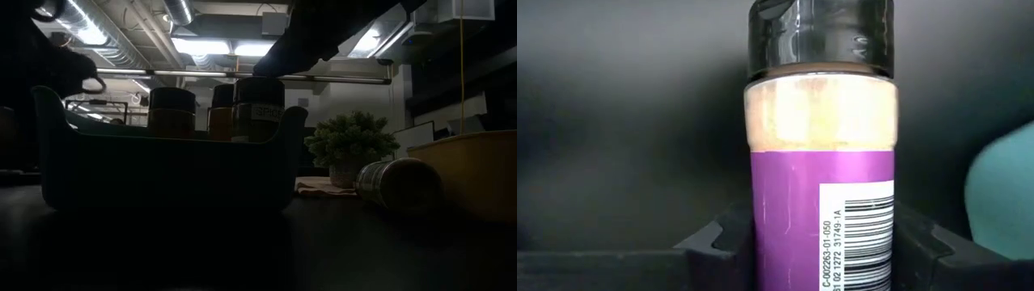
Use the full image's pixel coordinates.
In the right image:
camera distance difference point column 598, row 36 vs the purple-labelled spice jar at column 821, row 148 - 5.8 cm
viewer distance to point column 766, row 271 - 7.5 cm
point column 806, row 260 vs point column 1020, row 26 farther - point column 1020, row 26
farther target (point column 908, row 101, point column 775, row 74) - point column 908, row 101
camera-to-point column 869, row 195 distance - 7.2 cm
